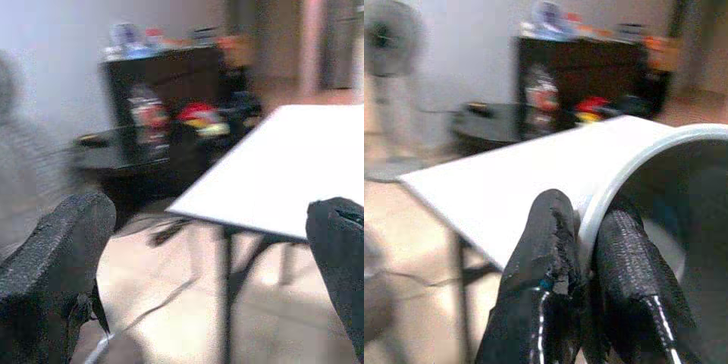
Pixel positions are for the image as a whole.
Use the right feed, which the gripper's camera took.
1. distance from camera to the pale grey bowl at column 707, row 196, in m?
0.107
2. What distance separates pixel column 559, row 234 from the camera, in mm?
61
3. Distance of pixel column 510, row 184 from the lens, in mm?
460
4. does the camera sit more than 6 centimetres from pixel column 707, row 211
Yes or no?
yes
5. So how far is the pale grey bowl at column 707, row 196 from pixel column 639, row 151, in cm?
5.0
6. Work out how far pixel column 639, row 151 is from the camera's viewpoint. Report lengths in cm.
7.2
